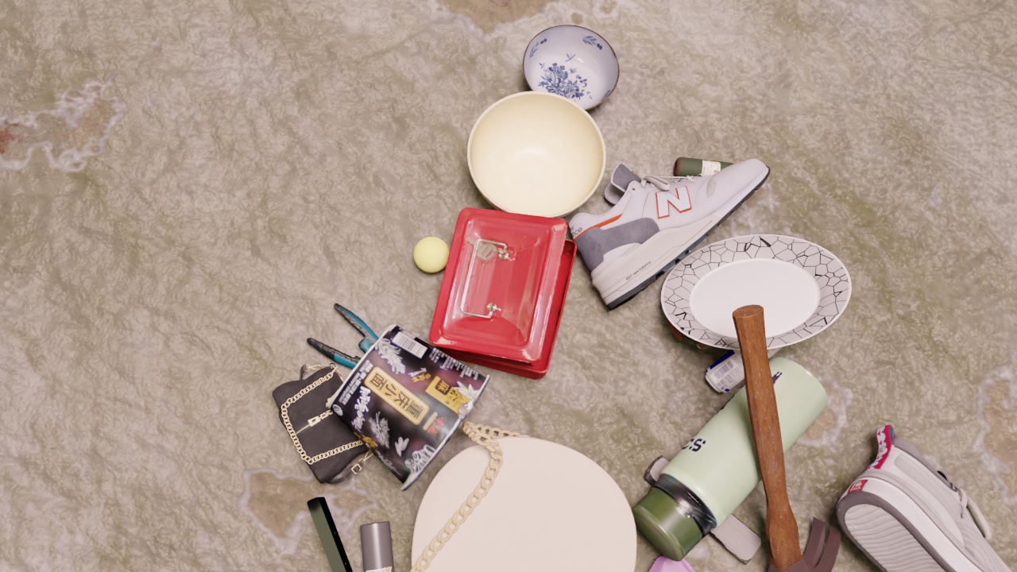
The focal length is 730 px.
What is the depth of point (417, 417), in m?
0.66
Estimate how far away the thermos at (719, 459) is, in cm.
73.7
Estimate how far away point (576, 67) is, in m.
0.85
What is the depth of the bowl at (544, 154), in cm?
82.2
